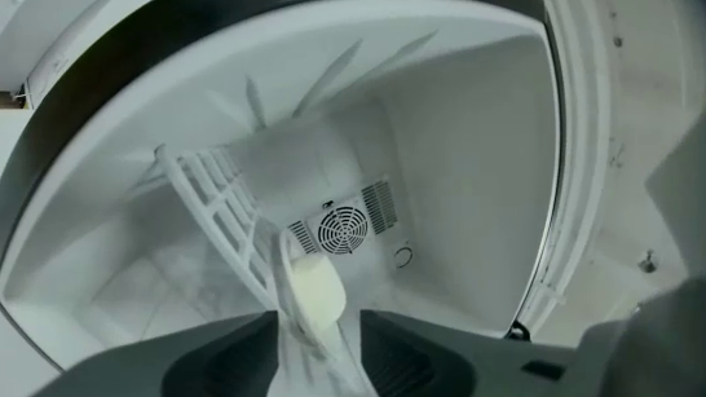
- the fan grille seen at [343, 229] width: 78mm.
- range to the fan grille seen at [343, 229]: 296mm.
